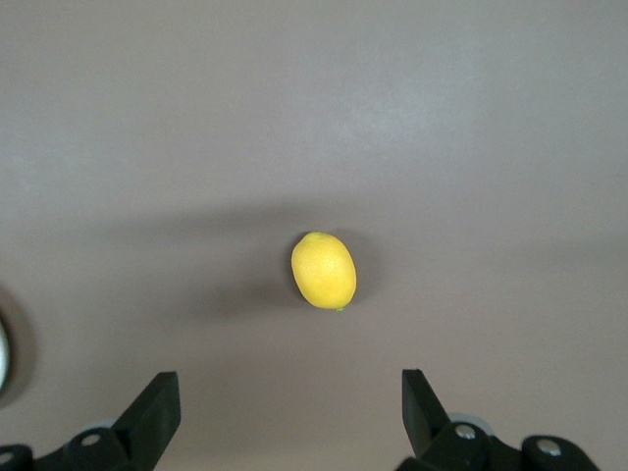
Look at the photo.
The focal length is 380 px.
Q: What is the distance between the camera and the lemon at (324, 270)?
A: 38.7 cm
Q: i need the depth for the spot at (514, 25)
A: 38.3 cm
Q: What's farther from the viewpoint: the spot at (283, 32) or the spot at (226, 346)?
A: the spot at (226, 346)
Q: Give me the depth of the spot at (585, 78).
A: 39.2 cm
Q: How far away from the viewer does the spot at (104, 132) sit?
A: 41.6 cm
